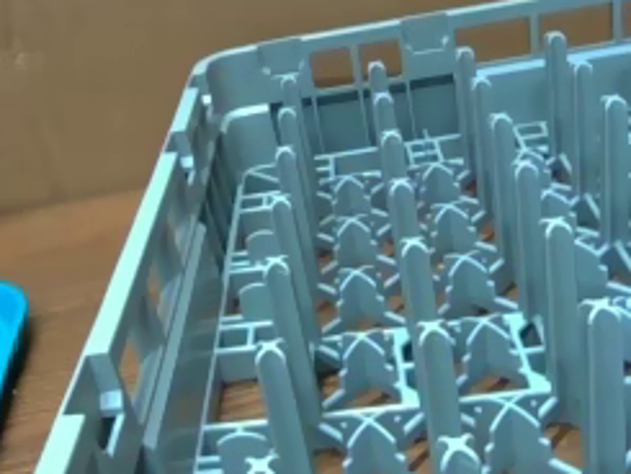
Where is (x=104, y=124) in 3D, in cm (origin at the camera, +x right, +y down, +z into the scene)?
(-15.7, -8.3, 60.9)

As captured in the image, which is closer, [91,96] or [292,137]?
[292,137]

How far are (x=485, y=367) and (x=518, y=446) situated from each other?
5.2 cm

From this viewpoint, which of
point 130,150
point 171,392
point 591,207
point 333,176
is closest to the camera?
point 171,392

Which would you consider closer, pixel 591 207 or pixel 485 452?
pixel 485 452

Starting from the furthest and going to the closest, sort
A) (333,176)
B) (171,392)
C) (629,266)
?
(333,176)
(629,266)
(171,392)

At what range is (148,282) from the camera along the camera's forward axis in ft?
1.000

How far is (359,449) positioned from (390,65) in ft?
0.968

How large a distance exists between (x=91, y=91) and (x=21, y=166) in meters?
0.082

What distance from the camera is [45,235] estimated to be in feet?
1.935

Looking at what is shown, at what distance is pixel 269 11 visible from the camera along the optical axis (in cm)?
58.1

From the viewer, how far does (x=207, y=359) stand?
14.91 inches

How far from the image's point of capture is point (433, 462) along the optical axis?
0.315 metres

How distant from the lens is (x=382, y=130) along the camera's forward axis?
0.543m

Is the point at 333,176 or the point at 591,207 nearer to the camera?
the point at 591,207

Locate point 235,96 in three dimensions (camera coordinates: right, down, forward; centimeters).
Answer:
(-5.2, -9.1, 53.7)

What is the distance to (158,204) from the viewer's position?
1.119 feet

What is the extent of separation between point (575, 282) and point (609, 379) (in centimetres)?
6.0

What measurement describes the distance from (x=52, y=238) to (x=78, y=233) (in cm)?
1.9

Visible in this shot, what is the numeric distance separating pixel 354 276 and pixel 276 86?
177 millimetres

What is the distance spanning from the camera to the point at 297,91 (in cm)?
53.5

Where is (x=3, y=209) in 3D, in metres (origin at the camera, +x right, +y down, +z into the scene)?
(-0.242, -0.021, 0.634)

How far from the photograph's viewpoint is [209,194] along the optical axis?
0.451 meters
